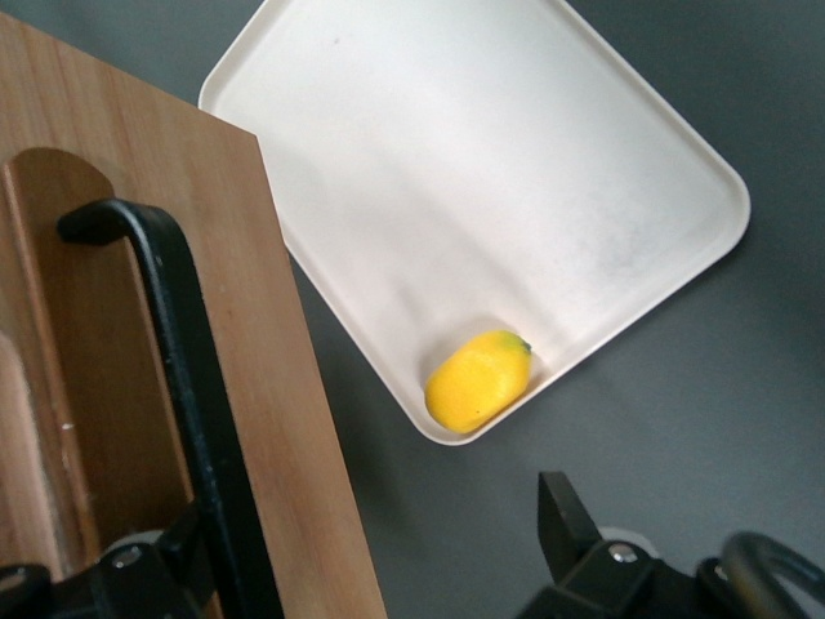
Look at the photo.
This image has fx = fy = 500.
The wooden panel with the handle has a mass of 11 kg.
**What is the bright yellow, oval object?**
A lemon, possibly a toy one

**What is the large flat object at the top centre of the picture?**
A white tray

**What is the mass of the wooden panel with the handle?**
11 kg

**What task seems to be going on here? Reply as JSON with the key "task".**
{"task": "handling a wooden door or panel by its black handle, near a tray with a piece of fruit"}

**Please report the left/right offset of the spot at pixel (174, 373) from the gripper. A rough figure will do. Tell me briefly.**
About 5 cm left.

